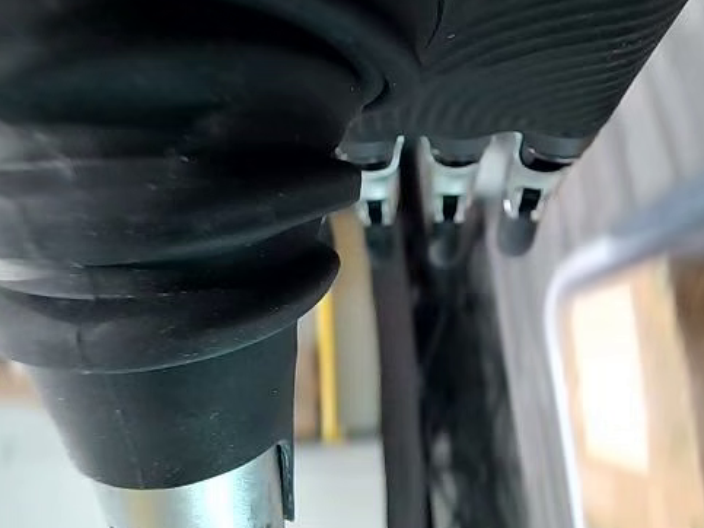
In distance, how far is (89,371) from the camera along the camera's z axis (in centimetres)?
5.9

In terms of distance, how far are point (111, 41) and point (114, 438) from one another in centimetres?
5.4

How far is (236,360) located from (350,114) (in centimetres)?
4.0

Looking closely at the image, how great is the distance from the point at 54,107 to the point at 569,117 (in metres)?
0.085

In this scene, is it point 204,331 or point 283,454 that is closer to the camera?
point 204,331

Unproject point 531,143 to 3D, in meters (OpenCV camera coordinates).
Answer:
(0.048, -0.032, 0.117)

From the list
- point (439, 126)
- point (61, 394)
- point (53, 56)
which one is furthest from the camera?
point (439, 126)

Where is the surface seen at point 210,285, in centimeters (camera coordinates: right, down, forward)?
(-1.9, 0.3, 6.1)

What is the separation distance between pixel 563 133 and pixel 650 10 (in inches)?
1.53

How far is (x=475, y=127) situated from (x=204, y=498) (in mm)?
87

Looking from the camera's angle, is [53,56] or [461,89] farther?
[461,89]

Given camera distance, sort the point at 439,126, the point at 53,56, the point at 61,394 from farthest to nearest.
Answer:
the point at 439,126 → the point at 61,394 → the point at 53,56

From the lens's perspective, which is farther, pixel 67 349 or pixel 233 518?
pixel 233 518

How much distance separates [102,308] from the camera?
5.8 centimetres

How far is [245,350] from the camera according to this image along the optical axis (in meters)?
0.067

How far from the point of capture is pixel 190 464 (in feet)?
0.234

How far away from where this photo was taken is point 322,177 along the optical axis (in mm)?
63

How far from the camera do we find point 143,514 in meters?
0.074

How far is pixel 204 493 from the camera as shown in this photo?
0.244 ft

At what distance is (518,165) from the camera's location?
5.40 inches

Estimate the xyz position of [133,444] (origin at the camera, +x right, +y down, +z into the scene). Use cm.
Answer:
(-3.4, 2.8, 6.8)

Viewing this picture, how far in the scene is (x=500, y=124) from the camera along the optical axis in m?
0.091
